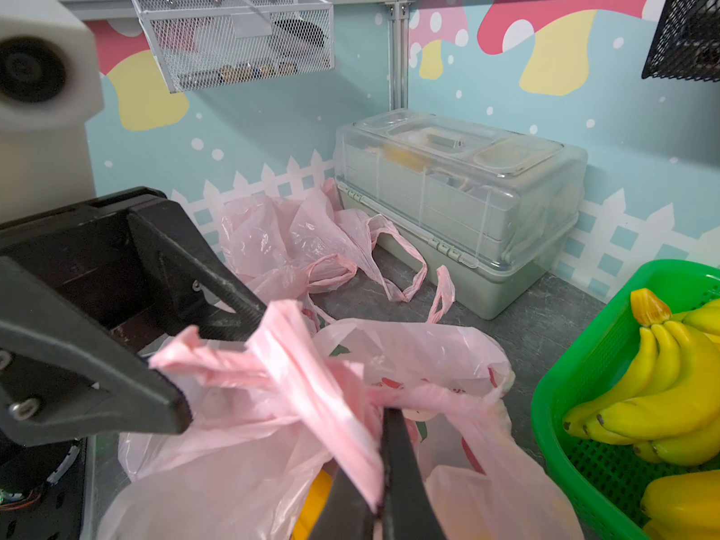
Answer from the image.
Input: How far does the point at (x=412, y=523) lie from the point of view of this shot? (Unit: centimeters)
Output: approximately 6cm
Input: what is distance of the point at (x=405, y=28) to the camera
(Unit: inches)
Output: approximately 26in
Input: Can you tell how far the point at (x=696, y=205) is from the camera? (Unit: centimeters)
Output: approximately 38cm
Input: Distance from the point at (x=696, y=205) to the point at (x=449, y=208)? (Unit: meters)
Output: approximately 0.32m
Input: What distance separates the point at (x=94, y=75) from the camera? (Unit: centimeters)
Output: approximately 11cm
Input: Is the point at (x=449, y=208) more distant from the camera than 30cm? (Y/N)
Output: Y
